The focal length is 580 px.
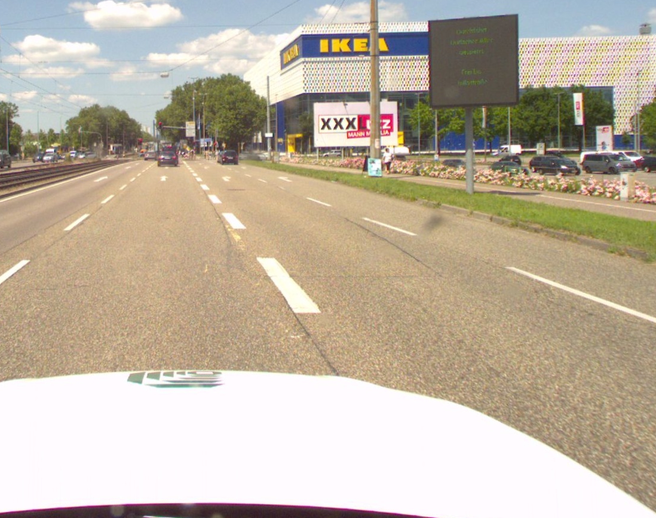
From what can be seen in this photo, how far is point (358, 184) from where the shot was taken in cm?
2584

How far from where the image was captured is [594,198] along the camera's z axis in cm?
1947

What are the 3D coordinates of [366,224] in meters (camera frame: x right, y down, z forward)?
(0.68, -0.73, 12.81)

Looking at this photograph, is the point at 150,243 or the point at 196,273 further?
the point at 150,243

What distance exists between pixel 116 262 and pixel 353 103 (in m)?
52.0

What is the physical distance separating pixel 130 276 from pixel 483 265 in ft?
15.2

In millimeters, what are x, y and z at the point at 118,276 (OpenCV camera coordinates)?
(-2501, 259, 6724)

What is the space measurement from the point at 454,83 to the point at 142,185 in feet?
41.5

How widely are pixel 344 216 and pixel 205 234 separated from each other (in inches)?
187

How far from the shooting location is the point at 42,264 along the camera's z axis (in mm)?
7138

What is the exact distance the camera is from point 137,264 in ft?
24.6

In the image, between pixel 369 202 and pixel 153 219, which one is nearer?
pixel 153 219

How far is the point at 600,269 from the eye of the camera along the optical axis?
28.8ft

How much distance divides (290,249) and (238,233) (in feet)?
6.09

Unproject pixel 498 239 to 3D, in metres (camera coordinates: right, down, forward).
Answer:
(2.75, -0.42, 11.30)

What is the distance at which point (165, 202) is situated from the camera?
16303 mm

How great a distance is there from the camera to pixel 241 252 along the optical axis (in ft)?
28.2

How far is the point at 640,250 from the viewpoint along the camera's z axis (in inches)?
396

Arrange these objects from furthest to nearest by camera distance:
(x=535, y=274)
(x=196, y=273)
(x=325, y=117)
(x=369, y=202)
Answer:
(x=325, y=117) > (x=369, y=202) > (x=535, y=274) > (x=196, y=273)

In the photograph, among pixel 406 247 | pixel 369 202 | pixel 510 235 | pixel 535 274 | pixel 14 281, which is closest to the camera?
pixel 14 281

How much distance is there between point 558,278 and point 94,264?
5699 mm

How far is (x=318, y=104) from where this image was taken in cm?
5631

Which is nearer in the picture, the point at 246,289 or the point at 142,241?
the point at 246,289
